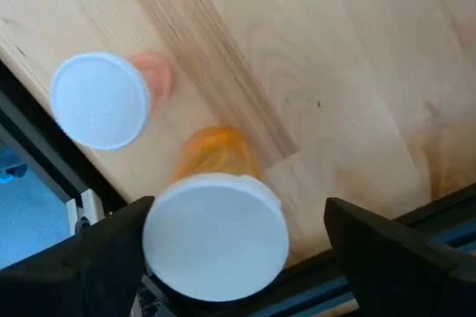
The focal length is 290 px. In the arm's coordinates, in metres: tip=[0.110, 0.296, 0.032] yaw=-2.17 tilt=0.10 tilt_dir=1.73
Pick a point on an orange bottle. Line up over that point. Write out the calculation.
Orange bottle: at (216, 148)
Spot straight below the gripper: (246, 203)
Error right in the picture ≈ -0.013 m
Error up in the picture ≈ 0.014 m
Picture right, in the arm's axes = (cos(yaw), sin(yaw)) = (cos(-2.17), sin(-2.17)) = (-0.564, -0.826)
Picture up, in the arm's axes = (-sin(yaw), cos(yaw)) = (0.826, -0.564)
Move = error right * picture right + error up * picture up = -0.013 * (-0.564, -0.826) + 0.014 * (0.826, -0.564) = (0.019, 0.003) m
Target = tip + move = (0.110, 0.296) + (0.019, 0.003) = (0.129, 0.299) m
Length of the move = sqrt(0.019^2 + 0.003^2) = 0.019 m
Lined up before the move (within 0.02 m)? 0.019 < 0.02, so yes
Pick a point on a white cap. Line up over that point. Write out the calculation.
White cap: at (99, 92)
Spot straight below the gripper: (246, 203)
Error right in the picture ≈ -0.041 m
Error up in the picture ≈ 0.046 m
Picture right, in the arm's axes = (cos(yaw), sin(yaw)) = (cos(-2.17), sin(-2.17)) = (-0.564, -0.826)
Picture up, in the arm's axes = (-sin(yaw), cos(yaw)) = (0.826, -0.564)
Move = error right * picture right + error up * picture up = -0.041 * (-0.564, -0.826) + 0.046 * (0.826, -0.564) = (0.061, 0.008) m
Target = tip + move = (0.110, 0.296) + (0.061, 0.008) = (0.171, 0.304) m
Length of the move = sqrt(0.061^2 + 0.008^2) = 0.062 m
Lined up before the move (within 0.02 m)? 0.062 >= 0.02, so no
